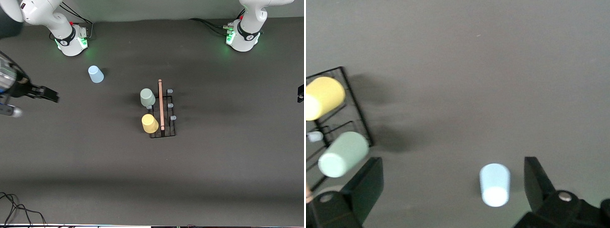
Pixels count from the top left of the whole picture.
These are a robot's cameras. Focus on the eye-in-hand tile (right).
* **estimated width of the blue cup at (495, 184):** 7.5 cm
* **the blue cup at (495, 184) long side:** 10.6 cm
